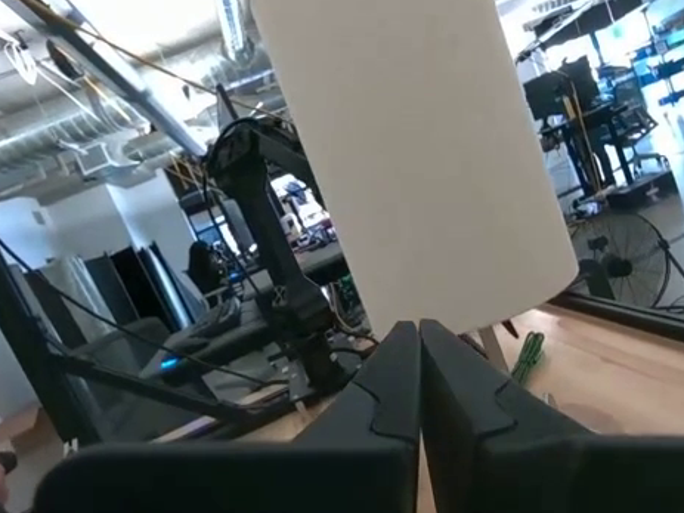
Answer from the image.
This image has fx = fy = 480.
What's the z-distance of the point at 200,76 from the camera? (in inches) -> 157.6 in
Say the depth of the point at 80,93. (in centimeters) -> 389.8 cm
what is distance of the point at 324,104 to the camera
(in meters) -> 0.287 m
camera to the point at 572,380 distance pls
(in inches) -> 19.6 in
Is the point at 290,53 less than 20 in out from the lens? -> yes
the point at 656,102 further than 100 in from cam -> yes
